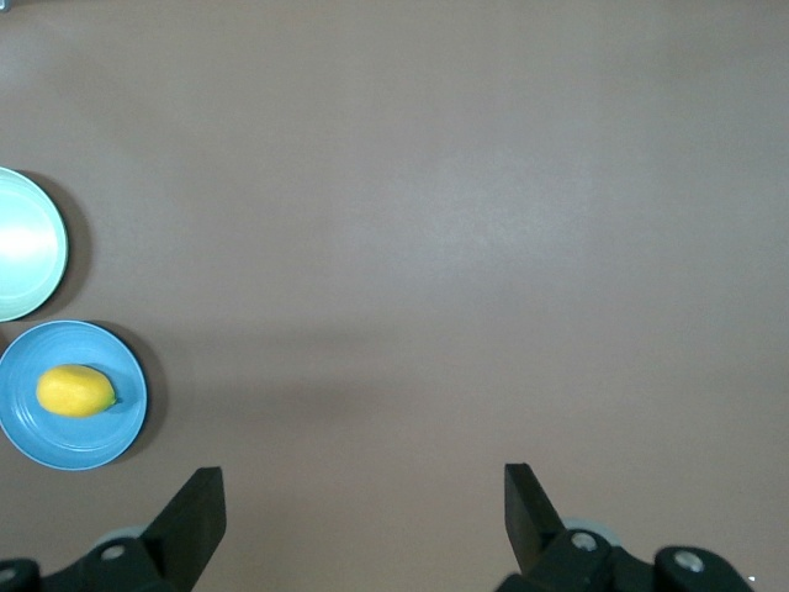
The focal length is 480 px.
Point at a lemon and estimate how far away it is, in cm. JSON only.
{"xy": [75, 391], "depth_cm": 57.6}
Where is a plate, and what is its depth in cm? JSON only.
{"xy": [74, 447], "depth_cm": 63.6}
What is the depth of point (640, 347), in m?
0.62
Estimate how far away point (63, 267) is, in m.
0.61
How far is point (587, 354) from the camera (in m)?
0.62
